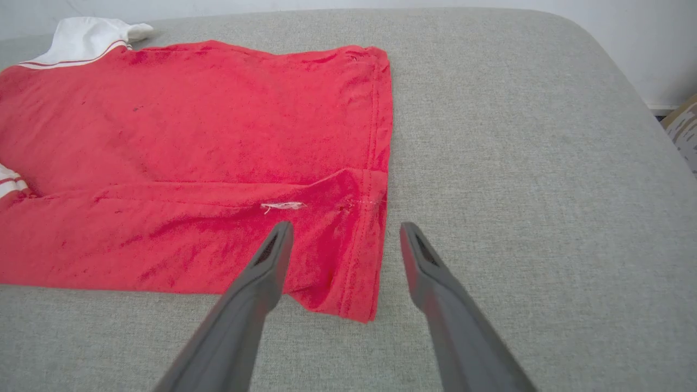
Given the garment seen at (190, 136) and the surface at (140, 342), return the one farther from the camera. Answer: the garment seen at (190, 136)
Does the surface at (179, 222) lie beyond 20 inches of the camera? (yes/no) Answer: no
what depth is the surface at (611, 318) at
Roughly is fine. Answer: 6 inches
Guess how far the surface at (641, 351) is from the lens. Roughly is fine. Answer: 6 inches
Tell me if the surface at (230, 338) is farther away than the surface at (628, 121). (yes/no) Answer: no
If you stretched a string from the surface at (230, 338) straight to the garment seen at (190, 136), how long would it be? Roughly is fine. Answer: 8 inches
